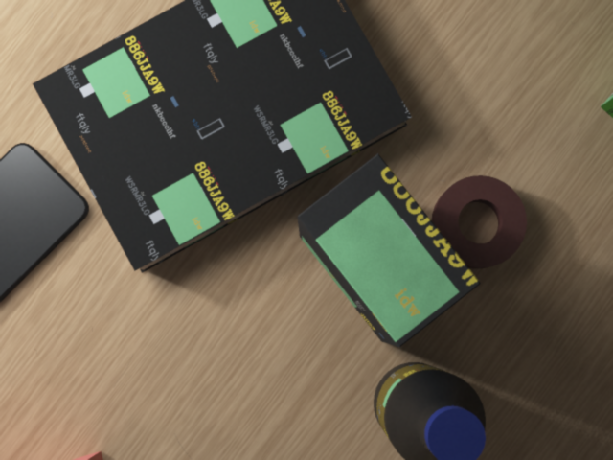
lens-to-point 233,451 distance (metres) = 0.799
3D distance between the box @ 385,253 and the bottle @ 430,413 (metres) = 0.100
distance point 310,264 to point 420,189 (metres) = 0.099
point 359,277 / point 392,96 distance (metres) = 0.191
point 420,189/point 329,250 farther from lens = point 420,189
shallower of the box @ 385,253 and point 310,264 = box @ 385,253
